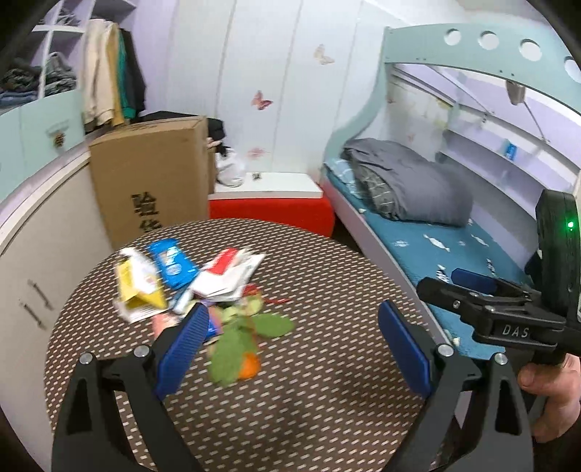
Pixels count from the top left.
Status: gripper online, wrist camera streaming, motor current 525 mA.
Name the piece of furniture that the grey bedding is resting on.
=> The bed
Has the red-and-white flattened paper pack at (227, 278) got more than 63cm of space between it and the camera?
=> no
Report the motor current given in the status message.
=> The motor current is 525 mA.
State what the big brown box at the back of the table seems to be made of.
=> Corrugated cardboard
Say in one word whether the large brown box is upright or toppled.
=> Upright
